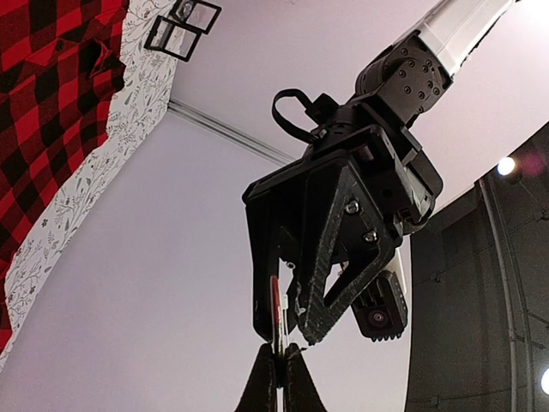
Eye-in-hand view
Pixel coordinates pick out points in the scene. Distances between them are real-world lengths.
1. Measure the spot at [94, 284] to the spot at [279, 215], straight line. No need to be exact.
55 cm
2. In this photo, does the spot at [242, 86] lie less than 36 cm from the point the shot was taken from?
nope
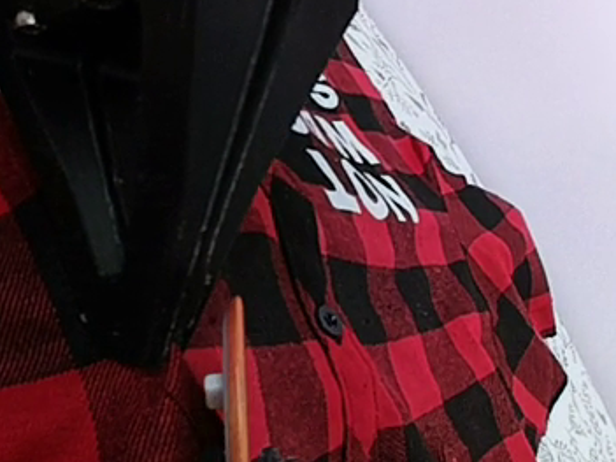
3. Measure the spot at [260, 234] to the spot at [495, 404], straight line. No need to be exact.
19 cm
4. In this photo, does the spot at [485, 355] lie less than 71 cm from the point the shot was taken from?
yep
